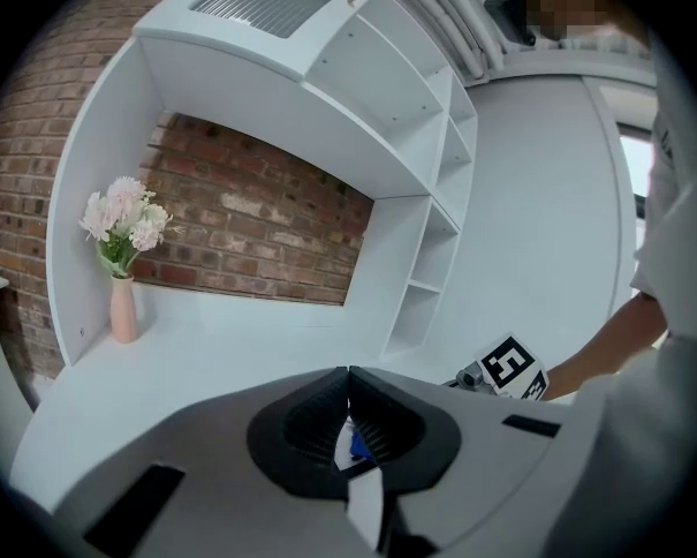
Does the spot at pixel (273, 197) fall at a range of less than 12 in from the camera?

no

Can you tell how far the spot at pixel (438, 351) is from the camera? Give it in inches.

36 in

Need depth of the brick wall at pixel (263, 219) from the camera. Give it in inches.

19 in

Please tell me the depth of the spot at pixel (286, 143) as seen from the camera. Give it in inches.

15 in

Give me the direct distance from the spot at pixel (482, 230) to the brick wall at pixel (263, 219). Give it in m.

1.07 m

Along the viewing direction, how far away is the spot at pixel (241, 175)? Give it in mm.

417 mm

